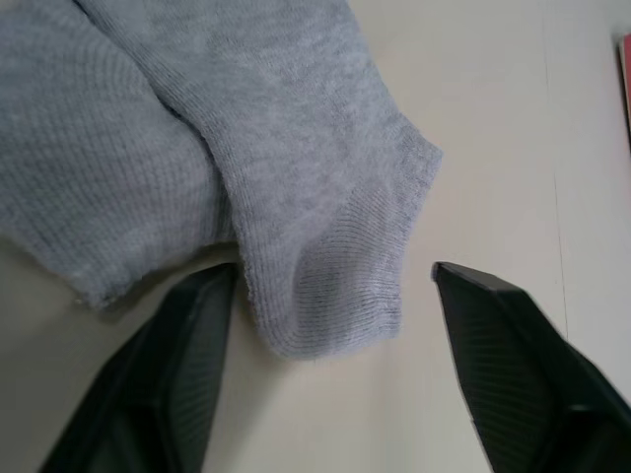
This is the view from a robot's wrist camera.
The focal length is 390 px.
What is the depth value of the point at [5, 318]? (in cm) 7.1 cm.
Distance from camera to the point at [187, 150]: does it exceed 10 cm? No.
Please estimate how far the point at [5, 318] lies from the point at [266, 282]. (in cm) 5.0 cm.
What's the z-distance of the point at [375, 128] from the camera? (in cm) 13.1 cm.
